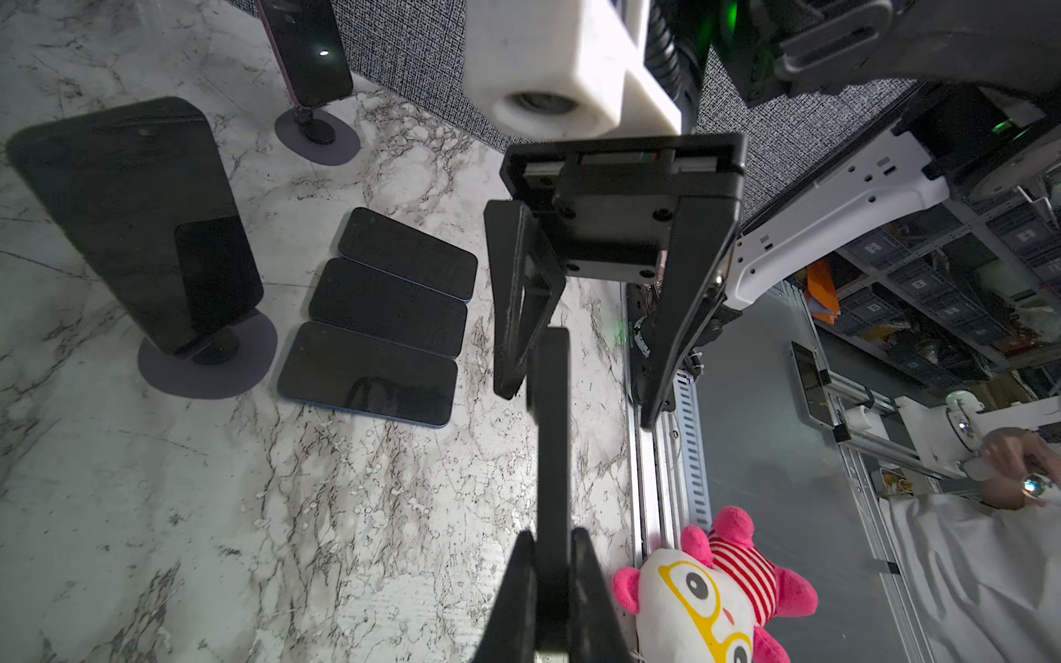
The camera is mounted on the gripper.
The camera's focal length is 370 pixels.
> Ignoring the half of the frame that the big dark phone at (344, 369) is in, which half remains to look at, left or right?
right
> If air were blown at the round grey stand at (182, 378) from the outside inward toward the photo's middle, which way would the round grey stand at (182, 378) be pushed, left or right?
right
